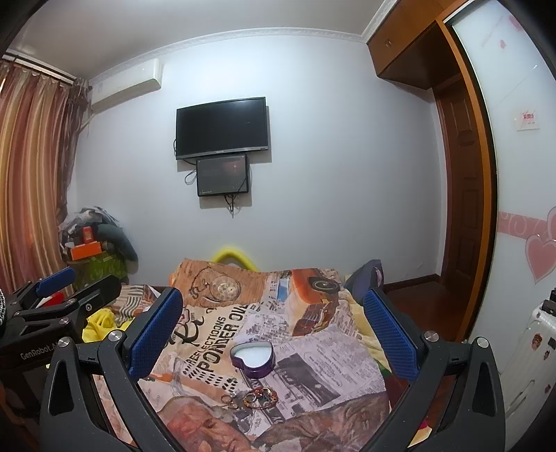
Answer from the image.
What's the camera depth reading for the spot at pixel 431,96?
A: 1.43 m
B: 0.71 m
A
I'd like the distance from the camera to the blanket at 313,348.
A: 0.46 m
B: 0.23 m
A
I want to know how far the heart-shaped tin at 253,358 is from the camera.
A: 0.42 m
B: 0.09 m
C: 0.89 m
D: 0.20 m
A
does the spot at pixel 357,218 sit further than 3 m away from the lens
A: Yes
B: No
B
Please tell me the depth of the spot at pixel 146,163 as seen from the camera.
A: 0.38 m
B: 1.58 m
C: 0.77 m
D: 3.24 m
B
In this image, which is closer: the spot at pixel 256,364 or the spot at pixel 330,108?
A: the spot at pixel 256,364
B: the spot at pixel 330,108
A
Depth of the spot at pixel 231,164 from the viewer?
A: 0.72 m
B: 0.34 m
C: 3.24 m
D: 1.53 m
D
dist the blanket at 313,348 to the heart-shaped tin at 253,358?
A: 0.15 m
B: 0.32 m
A
